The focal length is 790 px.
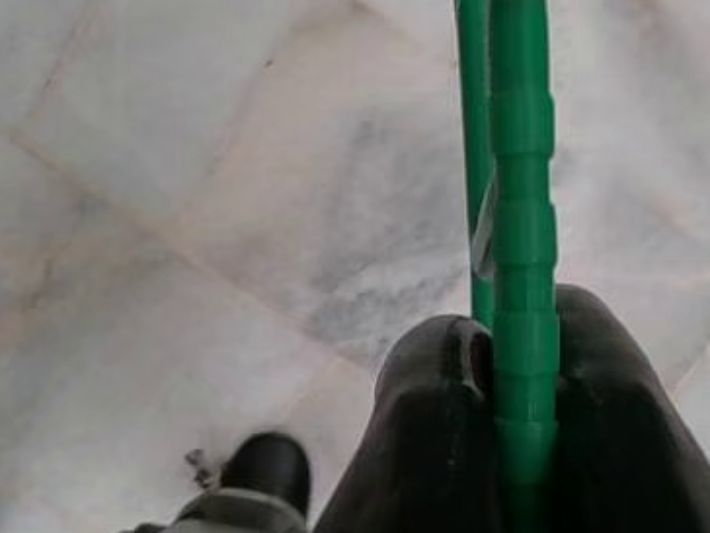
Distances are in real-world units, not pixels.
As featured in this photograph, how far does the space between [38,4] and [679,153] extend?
542mm

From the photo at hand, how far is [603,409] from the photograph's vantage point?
0.210 feet

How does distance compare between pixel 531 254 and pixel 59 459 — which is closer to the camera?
pixel 531 254

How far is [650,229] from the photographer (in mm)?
664

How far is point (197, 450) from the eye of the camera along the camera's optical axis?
2.099ft

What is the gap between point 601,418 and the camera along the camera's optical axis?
0.06 meters

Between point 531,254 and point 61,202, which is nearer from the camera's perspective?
point 531,254

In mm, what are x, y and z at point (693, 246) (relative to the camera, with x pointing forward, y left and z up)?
(664, -288, 17)

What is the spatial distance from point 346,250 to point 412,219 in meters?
0.06

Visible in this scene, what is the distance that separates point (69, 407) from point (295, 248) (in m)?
0.22

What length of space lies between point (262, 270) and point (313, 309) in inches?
2.05

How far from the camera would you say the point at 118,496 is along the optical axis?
63.6cm

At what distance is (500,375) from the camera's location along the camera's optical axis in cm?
6.7

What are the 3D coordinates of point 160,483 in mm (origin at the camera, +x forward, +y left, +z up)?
(637, 158, -176)

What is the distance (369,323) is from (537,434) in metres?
0.58

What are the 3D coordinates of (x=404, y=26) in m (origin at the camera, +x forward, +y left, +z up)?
(0.664, -0.041, 0.196)

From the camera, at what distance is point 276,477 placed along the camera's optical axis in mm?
616

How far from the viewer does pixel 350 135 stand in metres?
0.66

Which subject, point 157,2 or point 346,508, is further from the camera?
point 157,2

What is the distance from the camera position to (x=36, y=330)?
64.5cm

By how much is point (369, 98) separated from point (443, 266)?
5.90 inches
